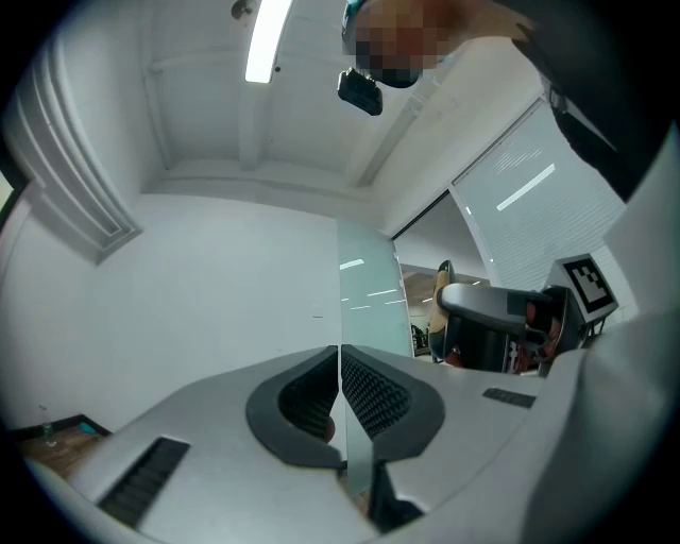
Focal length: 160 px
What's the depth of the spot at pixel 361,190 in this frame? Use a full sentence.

The spot at pixel 361,190 sits 2030 mm from the camera.

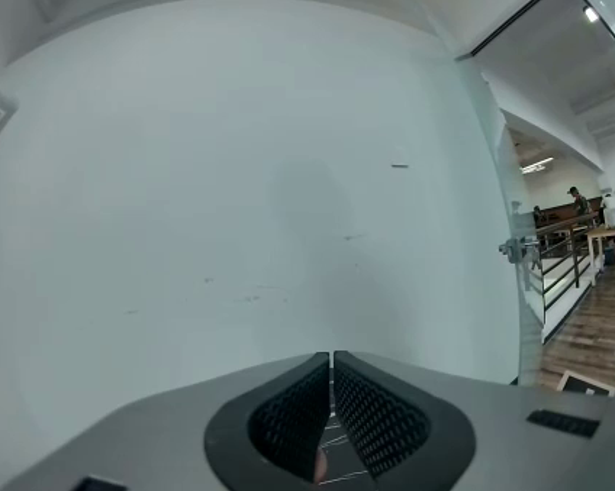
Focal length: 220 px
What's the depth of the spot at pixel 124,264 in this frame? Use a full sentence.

The spot at pixel 124,264 sits 603 mm from the camera.

